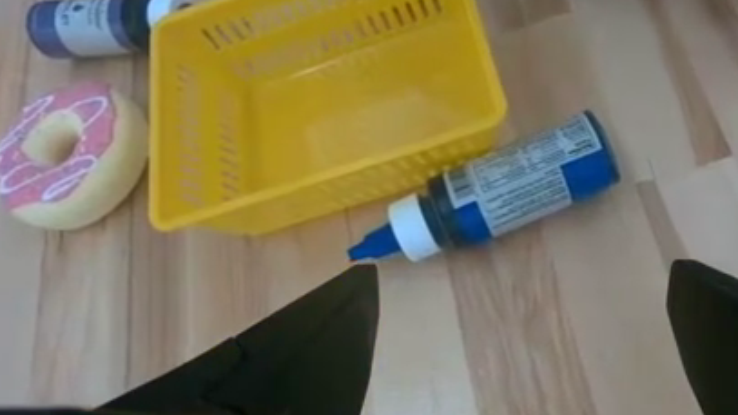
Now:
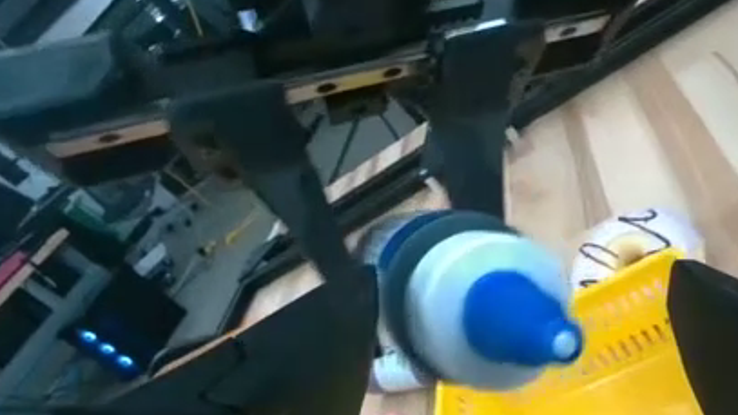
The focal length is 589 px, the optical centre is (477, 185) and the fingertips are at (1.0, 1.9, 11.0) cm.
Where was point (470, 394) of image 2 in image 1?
[192, 62]
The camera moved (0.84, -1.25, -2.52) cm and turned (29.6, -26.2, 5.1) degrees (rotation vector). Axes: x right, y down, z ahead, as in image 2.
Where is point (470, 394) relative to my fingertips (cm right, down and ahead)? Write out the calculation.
In image 1: (192, 62)
Lens distortion: small, but the point shifts too little to triangulate reliably
Estimated depth ≈ 34.0 cm
Right of the camera = (x − centre x) × depth ÷ focal length = (470 − 477) × 34.0 ÷ 589 = -0.4 cm
Down from the camera = (y − centre y) × depth ÷ focal length = (394 − 185) × 34.0 ÷ 589 = 12.1 cm
From the fingertips = (right, down, depth) − fingertips = (-0.4, 12.1, 34.0) − (1.0, 1.9, 11.0) = (-1.4, 10.2, 23.0) cm
Between the fingers? no
